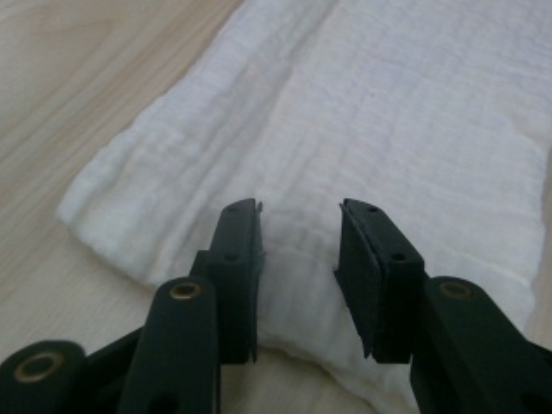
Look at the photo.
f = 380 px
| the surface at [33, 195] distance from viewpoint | 10.8 centimeters |
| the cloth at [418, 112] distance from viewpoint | 15.6 centimeters |
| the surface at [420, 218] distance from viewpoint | 13.4 centimeters |
